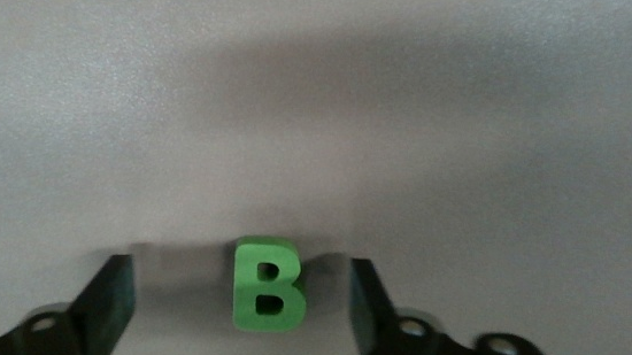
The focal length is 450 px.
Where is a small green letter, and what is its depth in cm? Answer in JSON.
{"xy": [269, 302], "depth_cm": 15.5}
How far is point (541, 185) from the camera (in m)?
0.152
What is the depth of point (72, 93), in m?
0.153
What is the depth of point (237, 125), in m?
0.153
